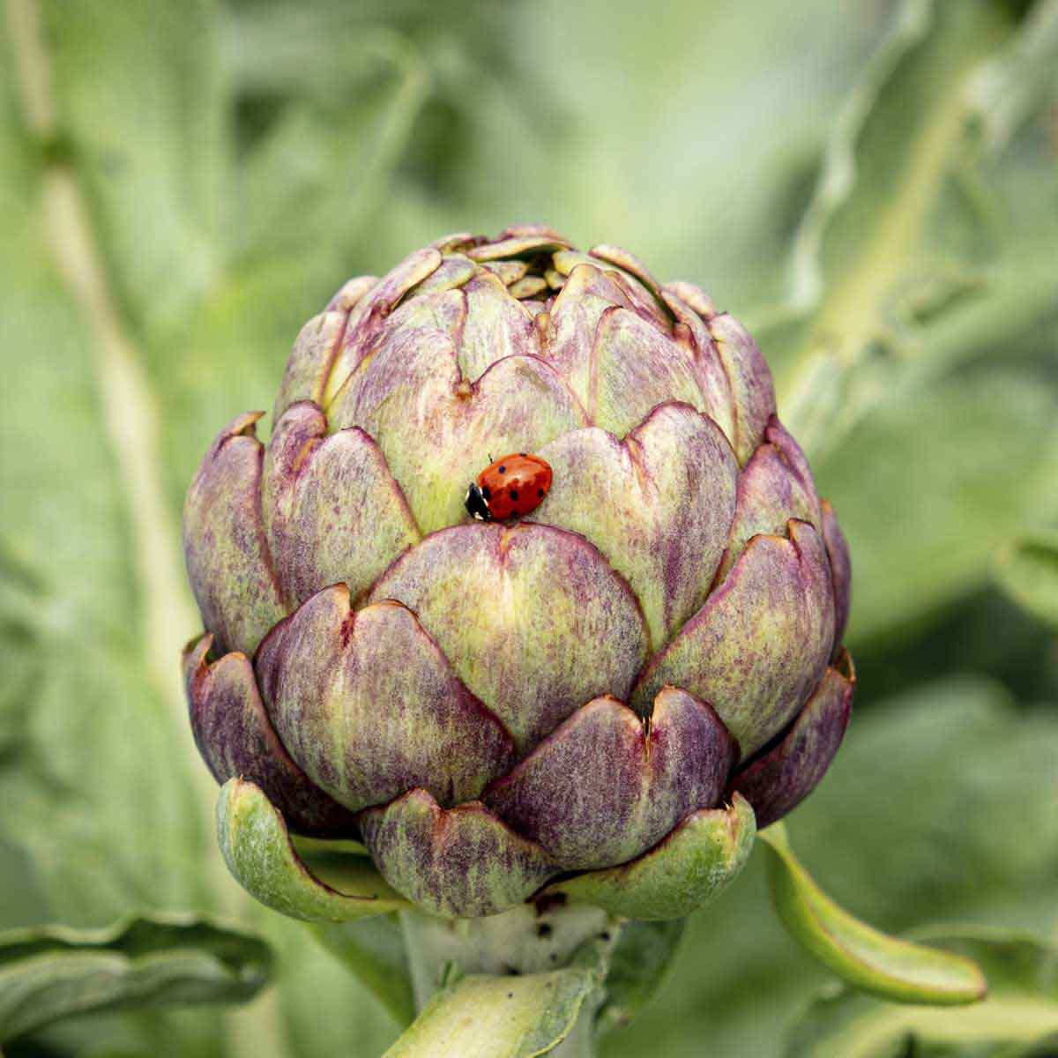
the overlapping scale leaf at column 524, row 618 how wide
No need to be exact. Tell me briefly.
Maybe 2 cm.
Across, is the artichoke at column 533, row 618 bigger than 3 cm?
Yes.
